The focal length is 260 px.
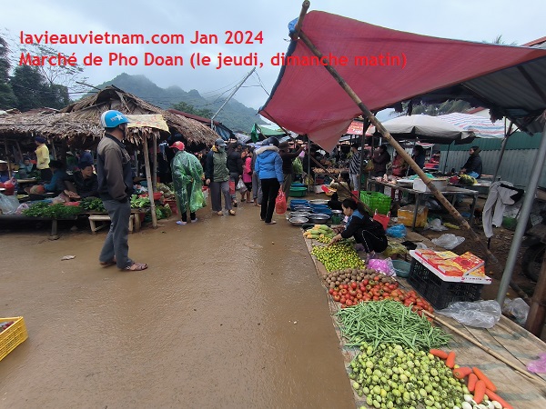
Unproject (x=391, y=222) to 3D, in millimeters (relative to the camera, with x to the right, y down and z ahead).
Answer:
(3059, 457, 6707)

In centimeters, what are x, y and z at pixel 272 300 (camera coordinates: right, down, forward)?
(-1, 123, 333)

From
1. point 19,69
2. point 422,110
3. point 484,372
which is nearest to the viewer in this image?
point 484,372

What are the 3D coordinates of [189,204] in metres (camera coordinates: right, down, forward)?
(-2.13, 0.01, 6.65)

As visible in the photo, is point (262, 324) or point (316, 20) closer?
point (316, 20)

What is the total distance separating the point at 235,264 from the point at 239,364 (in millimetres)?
2123

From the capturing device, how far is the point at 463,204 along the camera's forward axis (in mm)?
9062

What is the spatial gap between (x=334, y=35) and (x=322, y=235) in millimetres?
3713

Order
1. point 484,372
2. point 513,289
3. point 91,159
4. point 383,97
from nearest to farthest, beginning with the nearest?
point 484,372 → point 513,289 → point 383,97 → point 91,159

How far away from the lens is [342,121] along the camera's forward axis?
5.71 metres

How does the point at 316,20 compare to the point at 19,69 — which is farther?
the point at 19,69

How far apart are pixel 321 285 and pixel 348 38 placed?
117 inches

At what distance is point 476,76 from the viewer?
113 inches

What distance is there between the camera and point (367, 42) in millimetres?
2486

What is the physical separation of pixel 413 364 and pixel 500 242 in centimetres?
531

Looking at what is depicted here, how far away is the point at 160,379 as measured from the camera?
215 cm

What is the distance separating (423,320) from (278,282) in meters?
1.85

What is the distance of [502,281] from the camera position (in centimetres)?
285

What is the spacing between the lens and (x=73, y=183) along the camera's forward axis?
6598 millimetres

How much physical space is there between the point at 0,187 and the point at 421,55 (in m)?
9.59

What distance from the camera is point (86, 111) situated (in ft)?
23.8

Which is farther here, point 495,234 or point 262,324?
point 495,234

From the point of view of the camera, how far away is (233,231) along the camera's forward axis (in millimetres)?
6066
